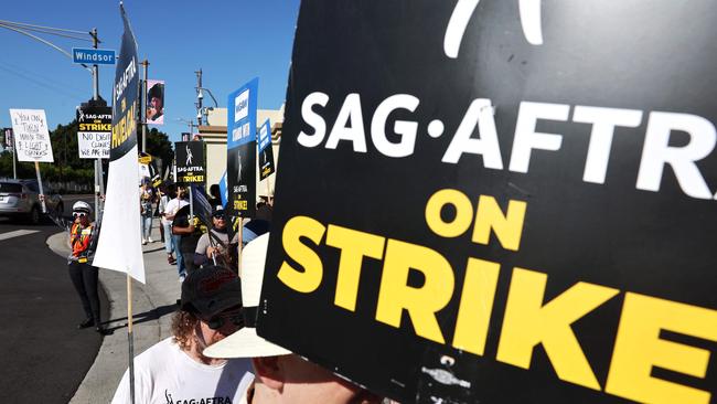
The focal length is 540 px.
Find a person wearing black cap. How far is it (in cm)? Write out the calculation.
Position in the image: (214, 241)
Opposite edges: (205, 264), (223, 208)
Apparent span = √((223 − 205)² + (264 − 208)²) = 59 px
Physical span ≈ 53.9 cm
Distance = focal length × physical span ÷ apparent span = 540 × 53.9 ÷ 59 = 493.3 cm
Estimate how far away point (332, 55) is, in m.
1.270
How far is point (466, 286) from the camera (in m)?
1.141
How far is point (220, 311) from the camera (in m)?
2.100
